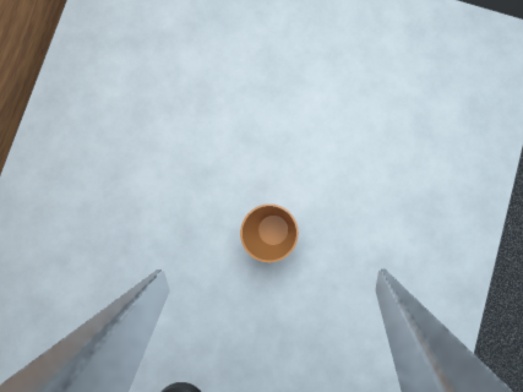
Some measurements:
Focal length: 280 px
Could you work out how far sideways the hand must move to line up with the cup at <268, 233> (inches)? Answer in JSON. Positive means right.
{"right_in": -1.5}
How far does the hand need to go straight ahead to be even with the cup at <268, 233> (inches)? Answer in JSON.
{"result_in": 12.8}
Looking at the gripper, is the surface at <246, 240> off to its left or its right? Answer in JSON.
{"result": "left"}
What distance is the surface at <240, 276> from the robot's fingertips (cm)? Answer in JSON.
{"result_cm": 40.6}
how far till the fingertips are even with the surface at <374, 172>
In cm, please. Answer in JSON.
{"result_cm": 39.1}
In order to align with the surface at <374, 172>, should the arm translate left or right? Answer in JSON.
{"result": "right"}
